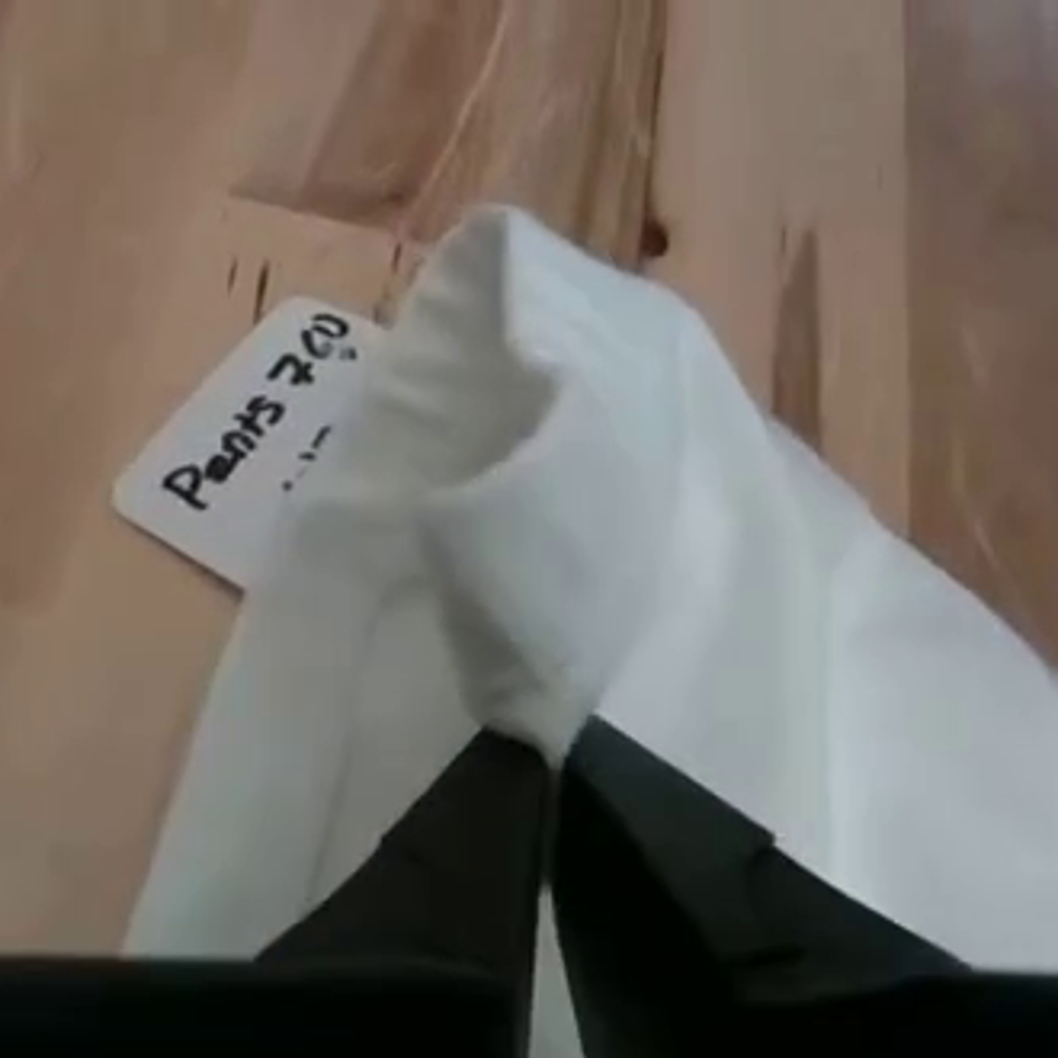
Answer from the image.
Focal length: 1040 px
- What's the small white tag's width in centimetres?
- 2.2cm
